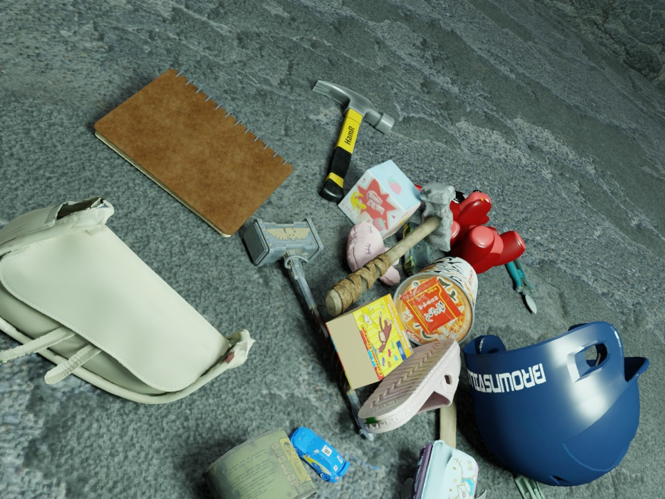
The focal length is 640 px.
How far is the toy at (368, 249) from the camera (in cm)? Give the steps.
Opposite edges: (361, 221), (390, 285)
Physical size across the view ≈ 10.9 cm
Apparent size = √((390 − 361)² + (285 − 221)²) = 70 px
Depth = focal length × physical size ÷ apparent size = 640 × 10.9 ÷ 70 = 99.7 cm
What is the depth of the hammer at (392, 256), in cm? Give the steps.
Opposite edges: (453, 186), (333, 316)
Physical size across the view ≈ 26.0 cm
Apparent size = √((453 − 333)² + (316 − 186)²) = 177 px
Depth = focal length × physical size ÷ apparent size = 640 × 26.0 ÷ 177 = 94.0 cm
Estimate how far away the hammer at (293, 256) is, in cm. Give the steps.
Opposite edges: (261, 220), (371, 440)
Physical size across the view ≈ 32.5 cm
Apparent size = √((371 − 261)² + (440 − 220)²) = 246 px
Depth = focal length × physical size ÷ apparent size = 640 × 32.5 ÷ 246 = 84.6 cm
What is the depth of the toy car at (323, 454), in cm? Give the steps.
Opposite edges: (293, 431), (343, 476)
Physical size across the view ≈ 7.5 cm
Apparent size = √((343 − 293)² + (476 − 431)²) = 67 px
Depth = focal length × physical size ÷ apparent size = 640 × 7.5 ÷ 67 = 71.6 cm
